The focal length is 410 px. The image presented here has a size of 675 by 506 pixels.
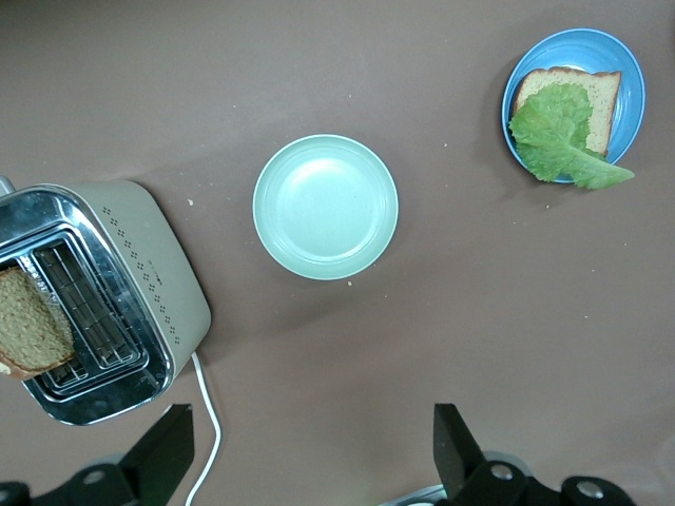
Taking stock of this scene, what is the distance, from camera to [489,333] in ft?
2.092

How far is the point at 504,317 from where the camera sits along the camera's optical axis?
63.3 centimetres

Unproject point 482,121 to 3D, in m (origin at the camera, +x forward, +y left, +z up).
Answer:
(0.569, -0.198, 0.190)

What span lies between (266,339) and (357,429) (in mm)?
212

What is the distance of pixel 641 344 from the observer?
655mm

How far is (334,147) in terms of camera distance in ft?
1.803

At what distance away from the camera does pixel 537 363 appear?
653 mm

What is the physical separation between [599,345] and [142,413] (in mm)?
734

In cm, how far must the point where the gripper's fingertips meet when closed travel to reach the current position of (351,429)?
54.3

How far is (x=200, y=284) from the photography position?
0.595 m

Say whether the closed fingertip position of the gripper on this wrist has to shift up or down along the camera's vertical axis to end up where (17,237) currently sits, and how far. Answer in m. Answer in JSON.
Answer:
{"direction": "up", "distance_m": 0.081}

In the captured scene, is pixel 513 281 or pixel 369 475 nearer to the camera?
pixel 513 281

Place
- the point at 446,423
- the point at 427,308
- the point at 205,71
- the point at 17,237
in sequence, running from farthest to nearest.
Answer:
the point at 427,308
the point at 205,71
the point at 17,237
the point at 446,423

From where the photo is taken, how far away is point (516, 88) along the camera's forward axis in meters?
0.553

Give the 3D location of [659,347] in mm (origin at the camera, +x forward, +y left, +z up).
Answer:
(658, -518, -147)

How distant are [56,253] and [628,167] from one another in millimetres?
743

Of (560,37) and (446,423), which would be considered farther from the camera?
(560,37)

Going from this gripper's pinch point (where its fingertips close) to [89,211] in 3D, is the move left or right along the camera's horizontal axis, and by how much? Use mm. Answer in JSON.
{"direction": "left", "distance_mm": 237}

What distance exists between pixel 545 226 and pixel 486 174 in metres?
0.122

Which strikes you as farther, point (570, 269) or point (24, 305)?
point (570, 269)

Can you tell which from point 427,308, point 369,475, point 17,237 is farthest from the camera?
point 369,475

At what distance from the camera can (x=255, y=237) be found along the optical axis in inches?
23.08

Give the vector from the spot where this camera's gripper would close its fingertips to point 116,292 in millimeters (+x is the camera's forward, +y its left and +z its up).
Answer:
(243, 215, 27)

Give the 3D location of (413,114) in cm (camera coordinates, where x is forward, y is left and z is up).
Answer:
(56.2, -10.0, 19.7)

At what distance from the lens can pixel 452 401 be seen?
659mm

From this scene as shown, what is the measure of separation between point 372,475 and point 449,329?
11.20 inches

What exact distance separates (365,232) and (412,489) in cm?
45.4
